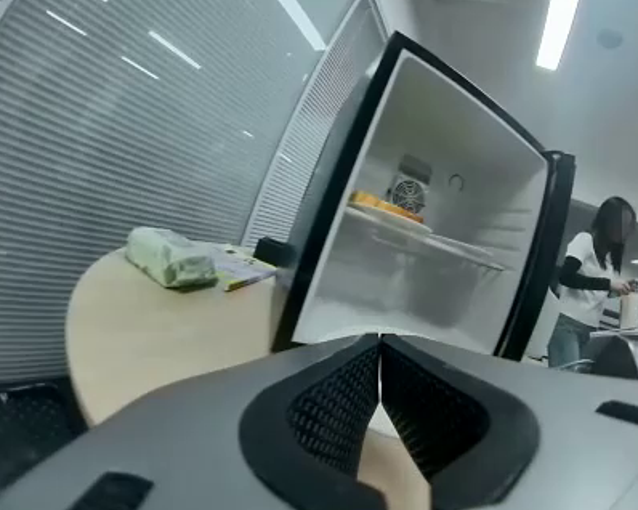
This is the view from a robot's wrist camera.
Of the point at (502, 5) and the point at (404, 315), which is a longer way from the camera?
The point at (502, 5).
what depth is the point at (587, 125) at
About 56.8 inches.
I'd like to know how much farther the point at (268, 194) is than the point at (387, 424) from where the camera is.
About 36.1 inches.
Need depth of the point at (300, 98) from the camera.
About 42.3 inches.
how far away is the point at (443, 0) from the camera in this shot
About 52.7 inches.
